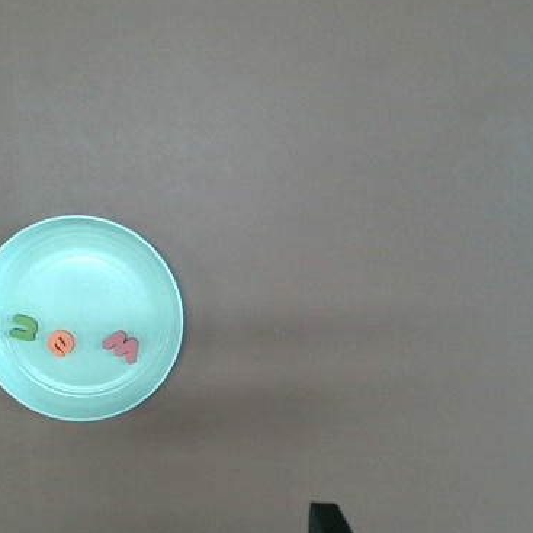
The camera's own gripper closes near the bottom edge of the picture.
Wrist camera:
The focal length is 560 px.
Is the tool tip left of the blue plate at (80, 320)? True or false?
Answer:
false
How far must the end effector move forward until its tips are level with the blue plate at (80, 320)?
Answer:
Along the gripper's pointing direction, the blue plate at (80, 320) lies ahead of the fingertips by 39.4cm.
